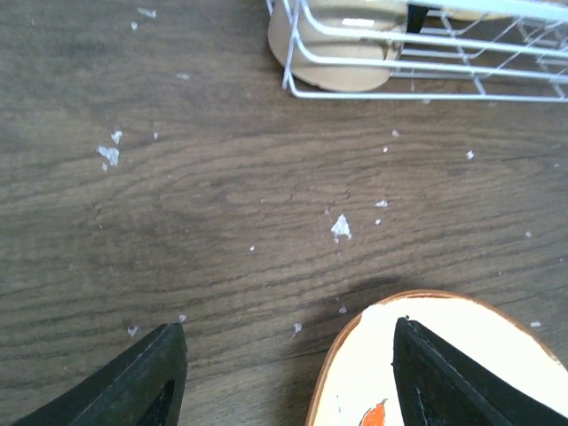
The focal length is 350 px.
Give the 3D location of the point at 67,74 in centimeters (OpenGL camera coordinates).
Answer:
(-15.5, 9.9, -24.1)

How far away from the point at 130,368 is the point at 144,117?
215 millimetres

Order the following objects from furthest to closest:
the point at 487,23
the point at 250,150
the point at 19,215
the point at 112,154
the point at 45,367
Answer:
the point at 487,23
the point at 250,150
the point at 112,154
the point at 19,215
the point at 45,367

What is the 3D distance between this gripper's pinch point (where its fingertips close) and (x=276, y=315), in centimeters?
12.1

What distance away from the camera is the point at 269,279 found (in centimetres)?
22.1

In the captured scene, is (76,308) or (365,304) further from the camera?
(365,304)

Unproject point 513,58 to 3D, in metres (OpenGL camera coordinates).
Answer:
(0.268, 0.187, -0.408)

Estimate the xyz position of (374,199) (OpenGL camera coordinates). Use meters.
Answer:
(0.068, 0.013, -0.270)

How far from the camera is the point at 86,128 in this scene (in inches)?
9.00

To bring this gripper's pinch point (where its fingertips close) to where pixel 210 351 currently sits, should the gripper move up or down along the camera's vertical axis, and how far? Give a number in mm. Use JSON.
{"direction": "down", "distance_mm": 41}

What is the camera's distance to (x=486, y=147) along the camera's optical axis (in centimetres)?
33.1

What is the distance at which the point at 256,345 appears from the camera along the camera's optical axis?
20.3 cm

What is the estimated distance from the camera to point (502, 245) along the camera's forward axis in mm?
286

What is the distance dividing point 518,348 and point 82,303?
0.265m

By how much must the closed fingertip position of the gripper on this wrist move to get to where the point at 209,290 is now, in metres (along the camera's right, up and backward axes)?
(-0.047, -0.010, -0.113)

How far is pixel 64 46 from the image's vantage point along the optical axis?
25.0cm

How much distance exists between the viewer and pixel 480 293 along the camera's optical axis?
26.1 cm

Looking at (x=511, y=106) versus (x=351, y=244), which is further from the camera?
(x=511, y=106)

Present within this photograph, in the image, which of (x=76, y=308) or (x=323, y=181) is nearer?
(x=76, y=308)

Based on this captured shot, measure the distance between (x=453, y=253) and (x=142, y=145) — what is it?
242 mm

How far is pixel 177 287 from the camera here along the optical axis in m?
0.204

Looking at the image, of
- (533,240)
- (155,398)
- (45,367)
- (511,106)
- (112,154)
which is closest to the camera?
(155,398)

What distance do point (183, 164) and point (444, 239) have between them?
8.05 inches

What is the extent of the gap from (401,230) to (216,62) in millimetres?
199

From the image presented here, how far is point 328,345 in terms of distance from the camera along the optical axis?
214mm

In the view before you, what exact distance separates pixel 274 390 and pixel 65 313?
4.77 inches

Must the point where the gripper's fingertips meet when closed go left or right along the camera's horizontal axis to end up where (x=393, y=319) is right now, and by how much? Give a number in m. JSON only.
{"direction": "right", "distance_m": 0.063}
